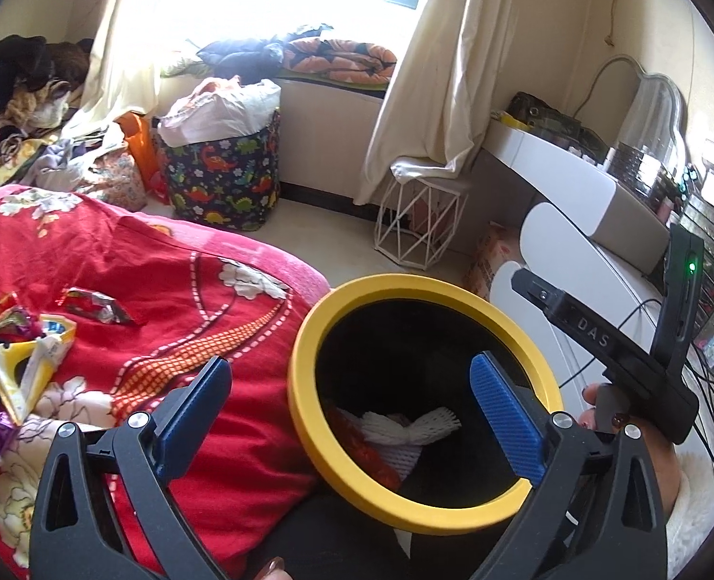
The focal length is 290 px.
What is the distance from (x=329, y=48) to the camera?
1.033m

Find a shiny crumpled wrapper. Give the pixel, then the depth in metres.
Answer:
[94,305], 0.193 metres

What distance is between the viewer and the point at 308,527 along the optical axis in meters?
0.160

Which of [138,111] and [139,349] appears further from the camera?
[138,111]

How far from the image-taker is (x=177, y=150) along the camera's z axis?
889 mm

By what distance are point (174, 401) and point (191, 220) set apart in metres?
1.300

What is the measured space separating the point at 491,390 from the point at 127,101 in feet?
6.037

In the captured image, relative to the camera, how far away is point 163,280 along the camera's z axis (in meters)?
0.246

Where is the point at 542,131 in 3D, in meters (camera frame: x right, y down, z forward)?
(0.781, -0.648, 0.911)

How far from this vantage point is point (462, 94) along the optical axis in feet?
2.902

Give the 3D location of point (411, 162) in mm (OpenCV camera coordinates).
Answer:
(226, -518, 1106)

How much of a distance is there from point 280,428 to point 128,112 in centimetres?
166.8

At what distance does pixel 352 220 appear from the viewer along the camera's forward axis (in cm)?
150.6

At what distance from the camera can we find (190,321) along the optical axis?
0.232 metres

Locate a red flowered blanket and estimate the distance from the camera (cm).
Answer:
(133, 281), 22.9 cm

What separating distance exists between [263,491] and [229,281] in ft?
0.651

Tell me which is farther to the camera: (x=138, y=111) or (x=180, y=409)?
(x=138, y=111)

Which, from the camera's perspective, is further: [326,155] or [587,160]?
[326,155]

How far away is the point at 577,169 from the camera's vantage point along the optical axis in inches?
19.97
